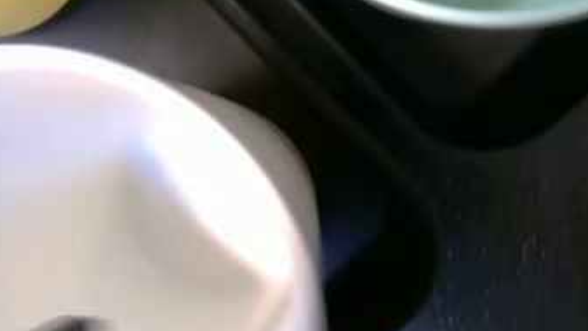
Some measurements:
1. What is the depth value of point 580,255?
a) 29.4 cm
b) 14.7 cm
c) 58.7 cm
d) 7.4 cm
b
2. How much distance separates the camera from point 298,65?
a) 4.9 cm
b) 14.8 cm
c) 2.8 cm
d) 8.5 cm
b
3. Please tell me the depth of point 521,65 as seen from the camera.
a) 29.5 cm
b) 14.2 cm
b
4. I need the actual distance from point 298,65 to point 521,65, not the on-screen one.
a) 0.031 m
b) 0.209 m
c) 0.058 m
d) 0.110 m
c
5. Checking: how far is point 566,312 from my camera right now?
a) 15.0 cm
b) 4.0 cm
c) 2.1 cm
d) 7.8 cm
a
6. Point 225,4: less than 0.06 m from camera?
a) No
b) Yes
a
